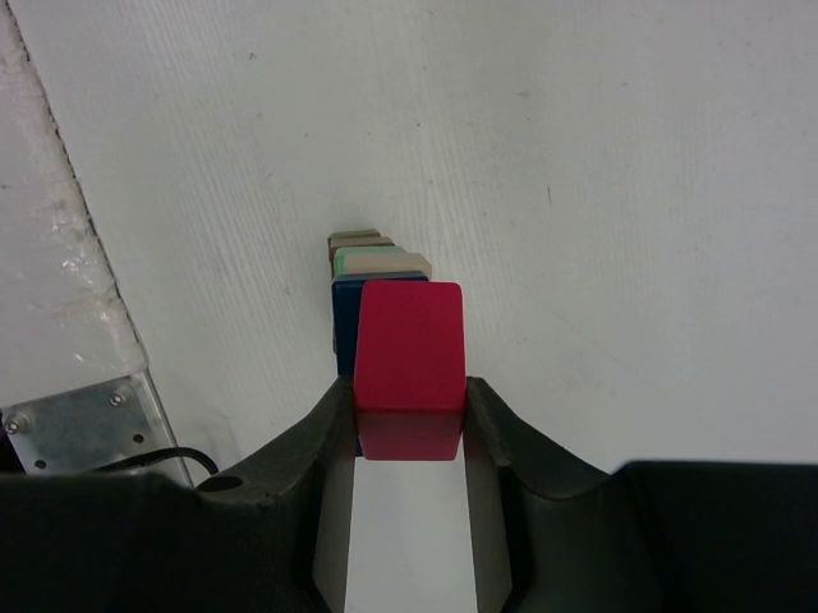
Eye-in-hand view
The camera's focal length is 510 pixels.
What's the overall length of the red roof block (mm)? 53 mm.
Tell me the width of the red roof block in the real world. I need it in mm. 29 mm.
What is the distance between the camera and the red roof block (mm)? 137 mm.
